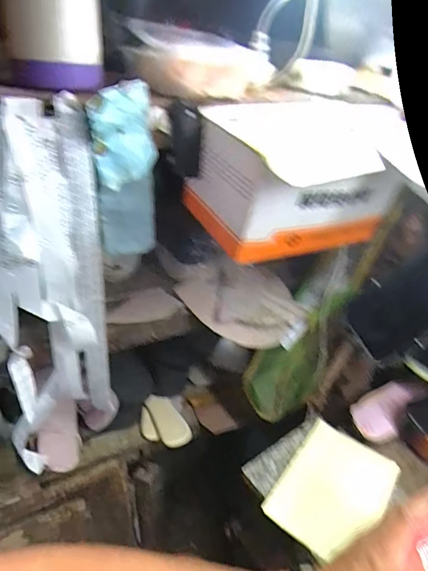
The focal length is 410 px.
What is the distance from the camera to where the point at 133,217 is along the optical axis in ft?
1.491

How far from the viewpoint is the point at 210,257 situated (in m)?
0.600

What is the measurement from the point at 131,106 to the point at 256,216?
0.153m

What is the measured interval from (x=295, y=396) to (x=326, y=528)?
203 millimetres

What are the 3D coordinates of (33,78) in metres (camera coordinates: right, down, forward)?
(-0.169, -0.193, 0.380)

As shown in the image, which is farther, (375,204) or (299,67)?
(299,67)

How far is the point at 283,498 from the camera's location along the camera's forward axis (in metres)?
0.502

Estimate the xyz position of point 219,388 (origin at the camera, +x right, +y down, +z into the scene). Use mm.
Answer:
(11, 200, 787)

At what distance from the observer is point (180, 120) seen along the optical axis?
0.396 metres

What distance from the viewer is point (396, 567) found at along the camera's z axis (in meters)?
0.354

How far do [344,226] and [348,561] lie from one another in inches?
12.86

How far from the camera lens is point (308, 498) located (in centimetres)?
50.3

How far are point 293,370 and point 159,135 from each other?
0.399 metres

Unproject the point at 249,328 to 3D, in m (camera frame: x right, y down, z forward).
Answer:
(0.051, 0.061, 0.573)

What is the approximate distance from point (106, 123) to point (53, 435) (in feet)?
1.459

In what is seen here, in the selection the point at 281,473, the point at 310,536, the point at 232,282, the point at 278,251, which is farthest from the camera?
the point at 232,282

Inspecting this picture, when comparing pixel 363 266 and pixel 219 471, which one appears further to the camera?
pixel 219 471

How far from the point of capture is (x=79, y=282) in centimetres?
44.6

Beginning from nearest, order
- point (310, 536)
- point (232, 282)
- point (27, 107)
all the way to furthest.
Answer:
1. point (27, 107)
2. point (310, 536)
3. point (232, 282)

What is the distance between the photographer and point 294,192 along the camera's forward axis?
372 mm

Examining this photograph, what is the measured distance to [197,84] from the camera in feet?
1.362

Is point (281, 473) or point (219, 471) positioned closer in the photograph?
point (281, 473)

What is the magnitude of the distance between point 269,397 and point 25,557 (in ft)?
1.400
